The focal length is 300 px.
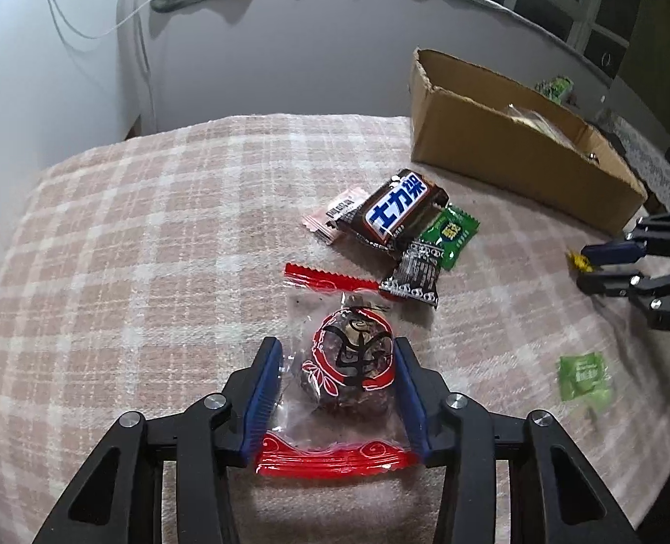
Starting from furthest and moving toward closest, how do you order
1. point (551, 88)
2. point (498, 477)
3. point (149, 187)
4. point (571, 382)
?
point (551, 88), point (149, 187), point (571, 382), point (498, 477)

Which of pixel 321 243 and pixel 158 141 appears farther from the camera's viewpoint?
pixel 158 141

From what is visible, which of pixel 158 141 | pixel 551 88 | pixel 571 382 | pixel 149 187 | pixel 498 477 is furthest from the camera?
pixel 551 88

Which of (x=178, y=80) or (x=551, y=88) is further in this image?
(x=551, y=88)

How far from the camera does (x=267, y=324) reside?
12.8cm

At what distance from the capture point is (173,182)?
6.88 inches

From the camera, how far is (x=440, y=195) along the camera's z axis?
0.18m

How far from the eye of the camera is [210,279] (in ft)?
0.45

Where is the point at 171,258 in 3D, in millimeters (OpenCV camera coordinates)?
(-87, -7, 142)

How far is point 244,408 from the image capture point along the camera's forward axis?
76mm

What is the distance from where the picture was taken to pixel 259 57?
19.19 inches

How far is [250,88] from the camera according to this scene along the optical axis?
21.32 inches

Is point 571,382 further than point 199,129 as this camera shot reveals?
No

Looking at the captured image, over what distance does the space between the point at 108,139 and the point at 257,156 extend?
1.331 ft

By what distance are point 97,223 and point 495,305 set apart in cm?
25.2

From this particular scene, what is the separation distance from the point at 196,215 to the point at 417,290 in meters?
0.13

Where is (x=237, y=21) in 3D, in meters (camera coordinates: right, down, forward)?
(-0.193, -0.493, 0.408)

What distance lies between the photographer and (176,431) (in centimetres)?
6.6

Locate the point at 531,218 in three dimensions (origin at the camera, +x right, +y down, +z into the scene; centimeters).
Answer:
(15.9, -4.3, 20.0)

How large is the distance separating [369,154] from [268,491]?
220mm

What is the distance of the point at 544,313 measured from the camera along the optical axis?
14.9cm

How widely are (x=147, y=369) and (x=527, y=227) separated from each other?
0.844 feet

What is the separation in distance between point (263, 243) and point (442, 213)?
4.32 inches
